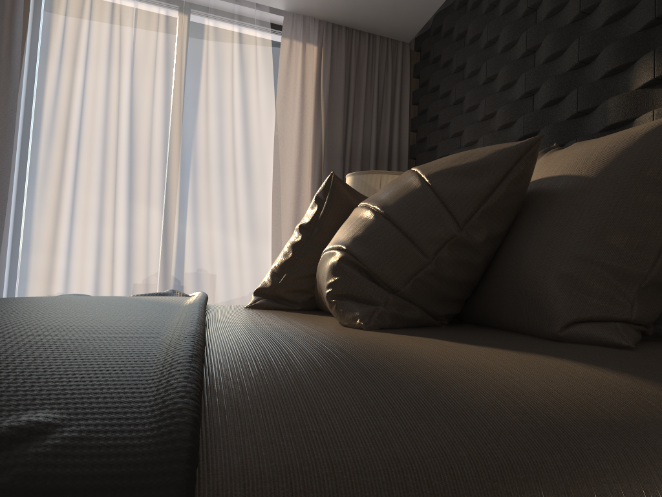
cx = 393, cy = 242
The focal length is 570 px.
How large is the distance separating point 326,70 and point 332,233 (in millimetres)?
2691

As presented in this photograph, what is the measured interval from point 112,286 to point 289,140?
4.69 ft

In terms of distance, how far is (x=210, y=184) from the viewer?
11.9 ft

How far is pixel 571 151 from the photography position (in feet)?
3.92

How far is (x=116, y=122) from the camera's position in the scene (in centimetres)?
335

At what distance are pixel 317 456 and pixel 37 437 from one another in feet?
0.69

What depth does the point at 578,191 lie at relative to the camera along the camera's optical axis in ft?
3.56

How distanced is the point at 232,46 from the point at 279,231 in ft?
4.07

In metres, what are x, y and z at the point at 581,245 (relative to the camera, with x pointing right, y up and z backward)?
(0.34, 0.00, -1.03)

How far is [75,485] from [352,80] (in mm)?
3879

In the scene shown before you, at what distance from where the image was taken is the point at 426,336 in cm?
97

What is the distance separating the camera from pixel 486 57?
3.06 metres

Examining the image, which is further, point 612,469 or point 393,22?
point 393,22

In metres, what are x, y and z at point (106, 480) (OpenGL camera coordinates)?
(-0.20, -0.17, -0.40)

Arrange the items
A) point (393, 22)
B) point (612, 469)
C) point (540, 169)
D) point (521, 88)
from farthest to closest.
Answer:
point (393, 22) → point (521, 88) → point (540, 169) → point (612, 469)

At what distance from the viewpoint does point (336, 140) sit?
395 centimetres

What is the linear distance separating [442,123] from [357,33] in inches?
43.9

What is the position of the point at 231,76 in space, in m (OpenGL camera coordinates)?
(-1.05, 1.08, -3.69)

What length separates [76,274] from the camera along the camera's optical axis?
324 cm

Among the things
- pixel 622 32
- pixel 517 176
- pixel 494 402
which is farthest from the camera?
pixel 622 32

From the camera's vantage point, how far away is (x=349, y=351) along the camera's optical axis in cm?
77

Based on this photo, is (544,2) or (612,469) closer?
(612,469)

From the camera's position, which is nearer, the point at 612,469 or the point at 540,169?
the point at 612,469
